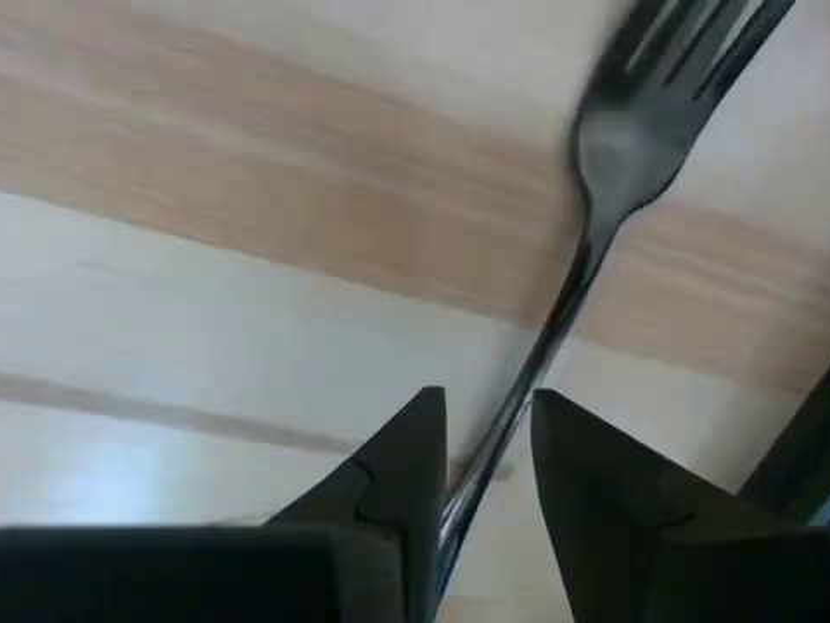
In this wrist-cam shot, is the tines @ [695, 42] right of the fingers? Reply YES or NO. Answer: YES
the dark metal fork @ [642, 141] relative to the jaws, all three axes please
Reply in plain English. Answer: Head 2.7 centimeters right, 4.9 centimeters up and 1.2 centimeters forward.
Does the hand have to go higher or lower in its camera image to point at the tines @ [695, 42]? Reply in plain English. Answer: Nudge it up.
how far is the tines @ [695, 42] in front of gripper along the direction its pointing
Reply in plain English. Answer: Approx. 1.1 centimeters.
